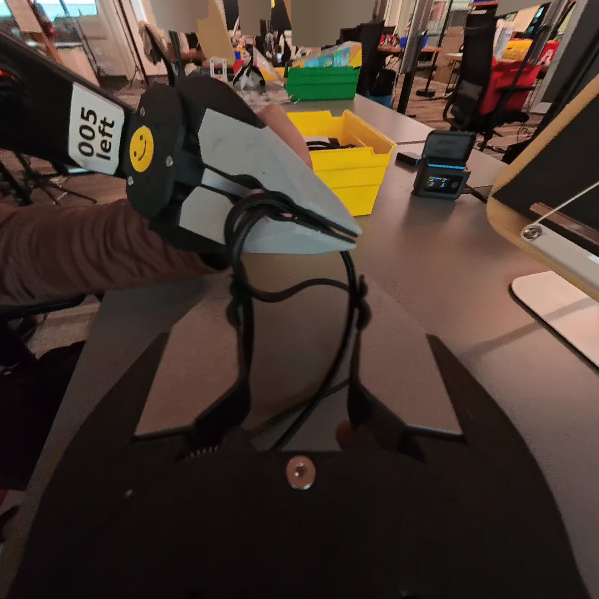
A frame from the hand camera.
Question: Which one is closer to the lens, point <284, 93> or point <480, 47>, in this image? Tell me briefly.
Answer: Point <284, 93> is nearer the lens.

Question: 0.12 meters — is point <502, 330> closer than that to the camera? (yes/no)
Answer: No

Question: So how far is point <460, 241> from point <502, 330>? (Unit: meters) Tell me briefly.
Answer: Best guess: 0.158 meters.

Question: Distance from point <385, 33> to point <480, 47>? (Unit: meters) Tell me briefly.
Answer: I'd say 2.781 meters.

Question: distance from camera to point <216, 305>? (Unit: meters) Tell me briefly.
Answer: I'd estimate 0.105 meters.

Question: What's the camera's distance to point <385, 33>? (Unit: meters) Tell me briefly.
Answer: Roughly 3.647 meters.

